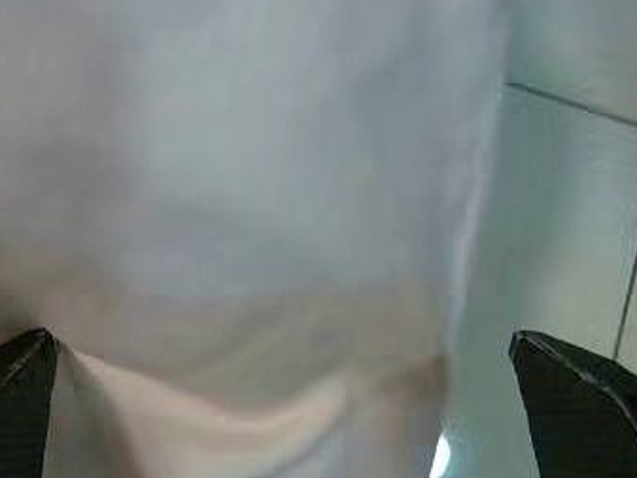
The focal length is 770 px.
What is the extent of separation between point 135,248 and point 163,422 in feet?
0.106

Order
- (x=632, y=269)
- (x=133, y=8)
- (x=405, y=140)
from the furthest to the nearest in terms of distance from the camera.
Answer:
1. (x=632, y=269)
2. (x=405, y=140)
3. (x=133, y=8)

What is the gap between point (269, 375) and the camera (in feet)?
0.358

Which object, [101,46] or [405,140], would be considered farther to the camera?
[405,140]

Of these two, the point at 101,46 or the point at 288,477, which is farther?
the point at 288,477

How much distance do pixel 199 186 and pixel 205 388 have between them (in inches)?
1.46

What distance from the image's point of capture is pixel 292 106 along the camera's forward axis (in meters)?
0.086

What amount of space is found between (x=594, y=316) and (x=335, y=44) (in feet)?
2.272

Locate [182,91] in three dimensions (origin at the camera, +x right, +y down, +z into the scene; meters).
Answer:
(-0.014, -0.015, 0.078)

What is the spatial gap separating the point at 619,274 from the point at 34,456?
0.727 meters

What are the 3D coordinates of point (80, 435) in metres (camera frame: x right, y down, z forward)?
(-0.033, 0.028, 0.104)

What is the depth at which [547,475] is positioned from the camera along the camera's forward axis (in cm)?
11.8

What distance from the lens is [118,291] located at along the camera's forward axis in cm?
9.3

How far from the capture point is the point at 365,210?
0.101 metres

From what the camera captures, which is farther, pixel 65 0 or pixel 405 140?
pixel 405 140

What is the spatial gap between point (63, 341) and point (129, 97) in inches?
1.63

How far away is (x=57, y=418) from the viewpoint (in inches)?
4.04

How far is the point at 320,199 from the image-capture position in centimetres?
9.4

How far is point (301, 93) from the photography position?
87 mm

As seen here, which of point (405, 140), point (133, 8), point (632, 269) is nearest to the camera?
point (133, 8)

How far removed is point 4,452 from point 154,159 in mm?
35

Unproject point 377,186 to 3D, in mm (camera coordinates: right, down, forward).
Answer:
(7, -7, 100)

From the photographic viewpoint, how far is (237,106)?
8.2 cm
